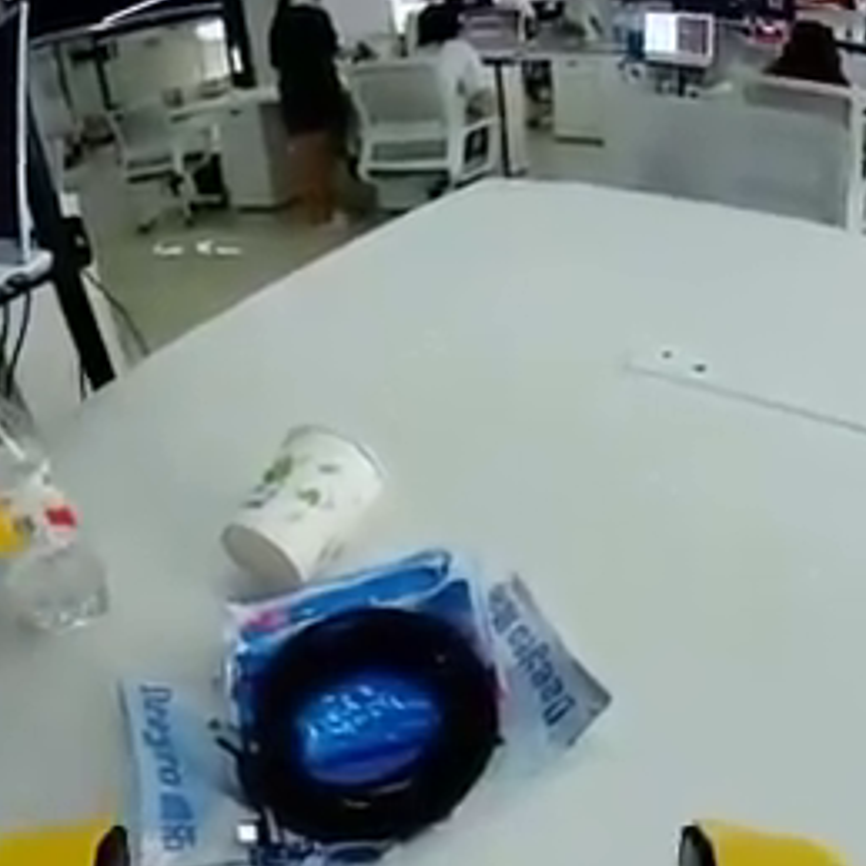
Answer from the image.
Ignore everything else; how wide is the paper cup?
About 2.3 inches

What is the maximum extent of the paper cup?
About 3.6 inches

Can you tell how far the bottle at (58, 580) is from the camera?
About 14.2 inches

